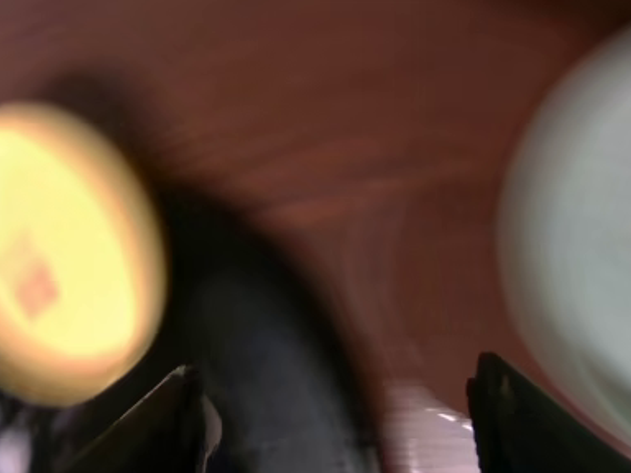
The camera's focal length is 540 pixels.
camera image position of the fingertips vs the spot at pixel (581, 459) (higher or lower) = higher
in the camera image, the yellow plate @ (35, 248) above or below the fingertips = above
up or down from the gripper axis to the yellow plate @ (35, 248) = down
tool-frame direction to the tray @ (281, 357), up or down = down
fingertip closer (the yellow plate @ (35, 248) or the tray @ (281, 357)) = the tray
